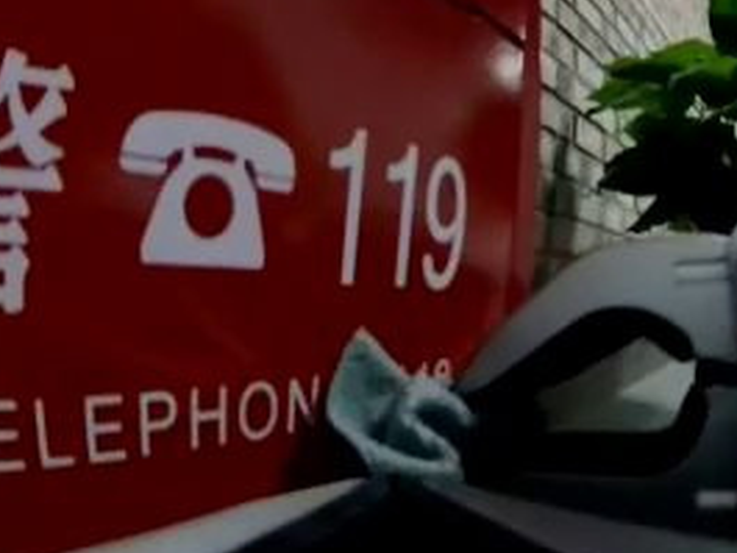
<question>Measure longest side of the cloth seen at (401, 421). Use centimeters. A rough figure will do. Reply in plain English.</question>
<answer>Judging from the image, the cloth seen at (401, 421) is about 5 cm long.</answer>
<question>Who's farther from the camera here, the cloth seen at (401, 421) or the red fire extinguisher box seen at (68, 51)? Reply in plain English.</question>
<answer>Comparing how far the cloth seen at (401, 421) and the red fire extinguisher box seen at (68, 51) are from the camera, the farther is the cloth.</answer>
